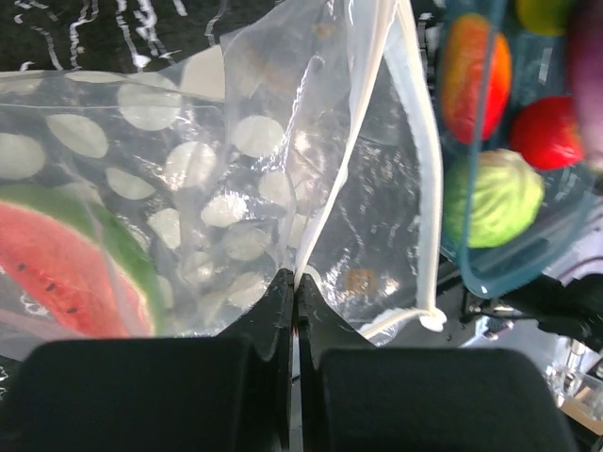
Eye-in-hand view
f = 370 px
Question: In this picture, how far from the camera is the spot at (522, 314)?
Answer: 54.8 centimeters

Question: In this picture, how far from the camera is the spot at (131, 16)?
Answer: 20.3 centimeters

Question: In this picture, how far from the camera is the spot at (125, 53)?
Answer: 20.7 centimeters

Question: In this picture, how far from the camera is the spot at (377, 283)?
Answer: 39.7 centimeters

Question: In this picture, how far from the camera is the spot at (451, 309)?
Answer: 49.0 centimeters

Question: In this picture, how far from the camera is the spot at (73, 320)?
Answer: 21.5 centimeters

